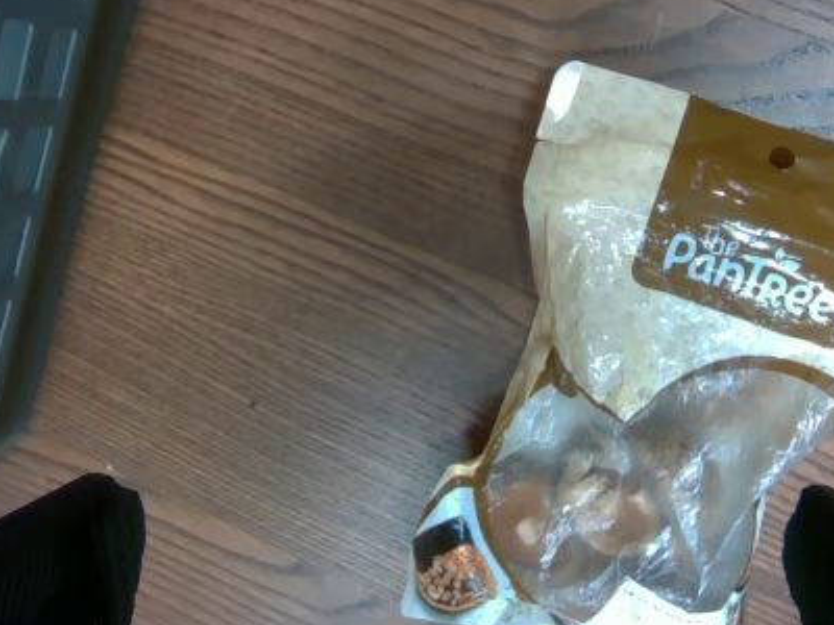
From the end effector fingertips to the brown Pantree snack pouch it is 15.6 cm.
